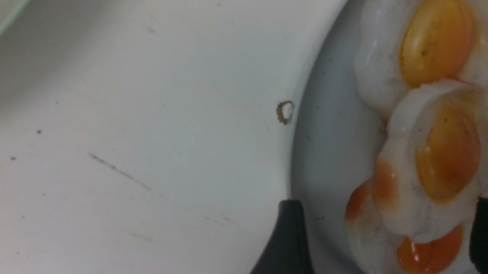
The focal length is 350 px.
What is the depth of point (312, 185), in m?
0.14
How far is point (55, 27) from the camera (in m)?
0.10
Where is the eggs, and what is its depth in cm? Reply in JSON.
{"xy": [431, 159], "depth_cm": 13.4}
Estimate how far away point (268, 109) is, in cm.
13.1
